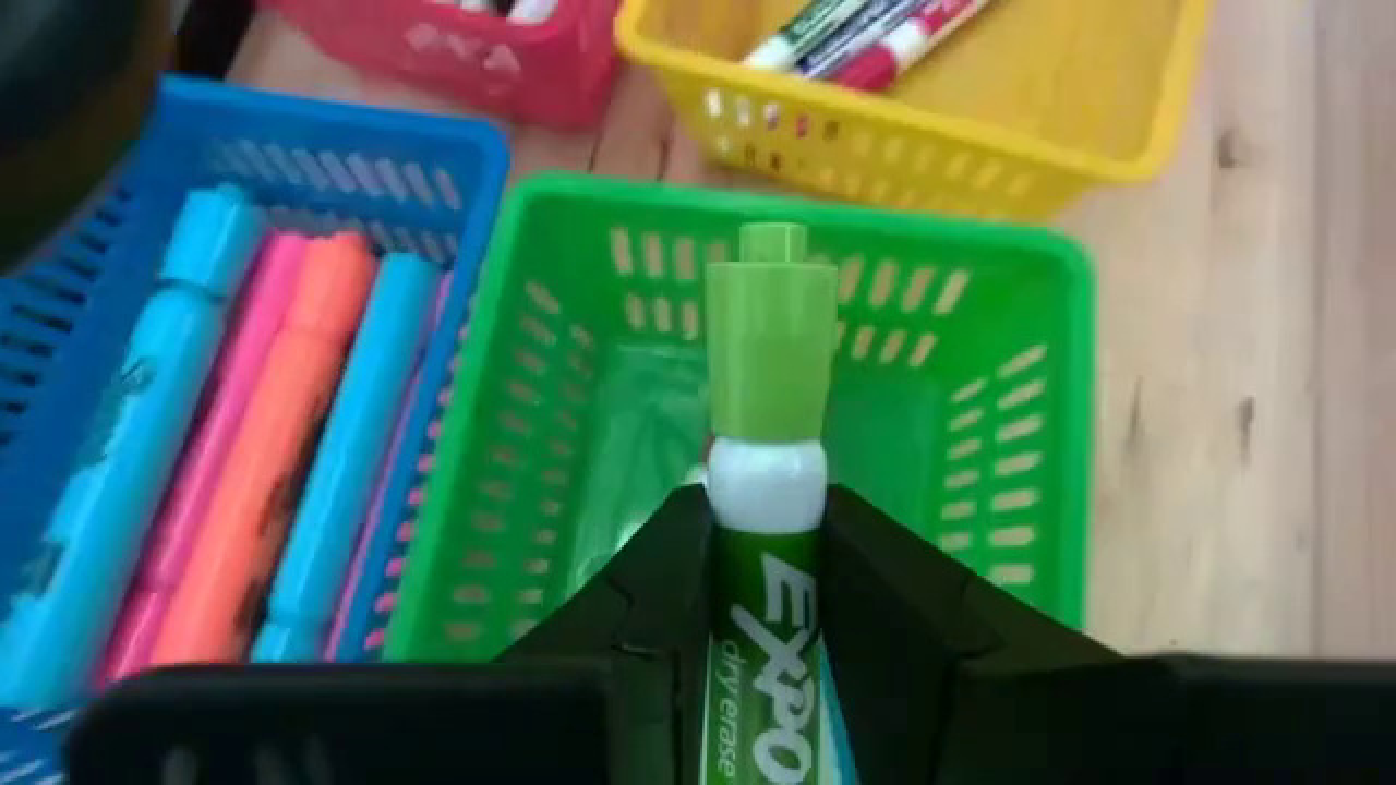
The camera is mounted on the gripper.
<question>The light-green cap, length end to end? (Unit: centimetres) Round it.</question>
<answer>3 centimetres</answer>
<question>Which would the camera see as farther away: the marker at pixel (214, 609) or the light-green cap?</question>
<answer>The marker</answer>
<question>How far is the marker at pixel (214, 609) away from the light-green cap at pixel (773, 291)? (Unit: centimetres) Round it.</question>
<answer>15 centimetres</answer>
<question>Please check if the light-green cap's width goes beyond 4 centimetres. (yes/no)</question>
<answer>No</answer>
